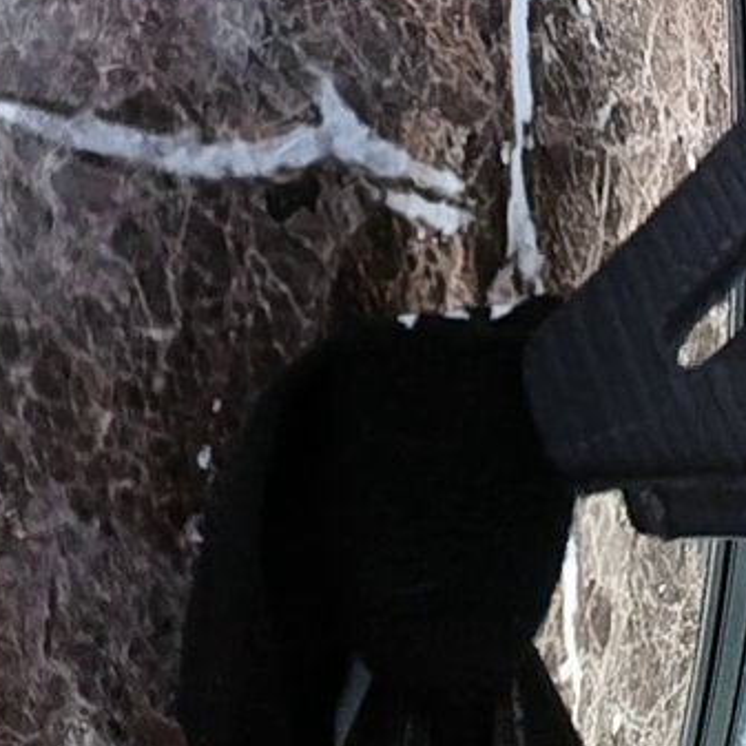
Query: What translation, sideways and vertical only, points the jaws at the black sock at x=386, y=534?
Result: 0.9cm left and 2.9cm up to line up with the black sock at x=386, y=534.
